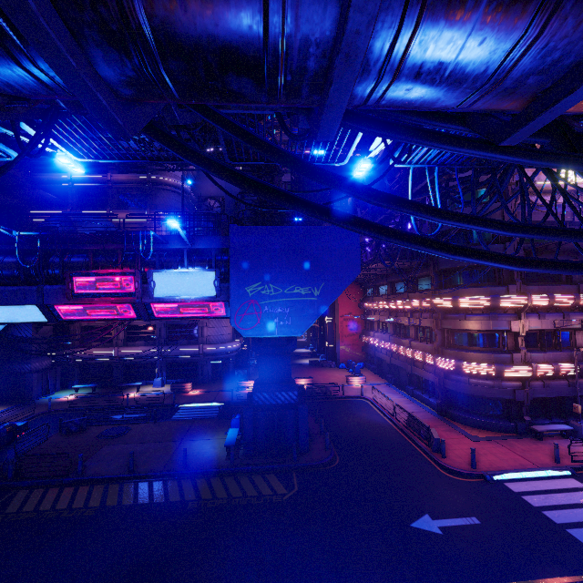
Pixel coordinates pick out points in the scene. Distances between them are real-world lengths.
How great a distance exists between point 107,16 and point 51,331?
137 feet

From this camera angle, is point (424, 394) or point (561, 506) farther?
point (424, 394)

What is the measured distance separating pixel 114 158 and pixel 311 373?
36.5 meters

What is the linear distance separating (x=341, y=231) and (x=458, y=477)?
14.5 m

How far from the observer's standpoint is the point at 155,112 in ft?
8.59

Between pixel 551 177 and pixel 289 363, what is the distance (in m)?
17.3

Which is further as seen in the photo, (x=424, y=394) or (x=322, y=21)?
(x=424, y=394)

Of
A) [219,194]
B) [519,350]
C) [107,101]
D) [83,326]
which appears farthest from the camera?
[219,194]

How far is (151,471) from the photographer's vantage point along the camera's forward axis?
53.2 ft

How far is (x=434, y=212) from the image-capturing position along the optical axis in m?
2.89

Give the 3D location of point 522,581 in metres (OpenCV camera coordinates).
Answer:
(7.54, 9.48, 9.52)

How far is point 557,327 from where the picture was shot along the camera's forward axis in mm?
20344

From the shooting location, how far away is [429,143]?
2.58 m

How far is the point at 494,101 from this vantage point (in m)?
2.13

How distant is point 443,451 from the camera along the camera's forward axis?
16891 millimetres

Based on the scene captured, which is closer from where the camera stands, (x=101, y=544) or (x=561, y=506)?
(x=101, y=544)

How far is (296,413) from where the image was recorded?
59.6 feet

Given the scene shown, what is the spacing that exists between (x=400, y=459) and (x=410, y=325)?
14234 mm

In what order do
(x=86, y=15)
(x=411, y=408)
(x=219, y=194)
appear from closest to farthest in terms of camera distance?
1. (x=86, y=15)
2. (x=411, y=408)
3. (x=219, y=194)

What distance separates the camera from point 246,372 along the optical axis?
1512 inches

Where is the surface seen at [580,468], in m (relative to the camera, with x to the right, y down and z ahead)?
(15.60, 9.56, 15.73)

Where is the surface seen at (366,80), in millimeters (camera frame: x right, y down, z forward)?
(481, -1349, 1865)

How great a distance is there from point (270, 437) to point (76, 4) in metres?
19.4
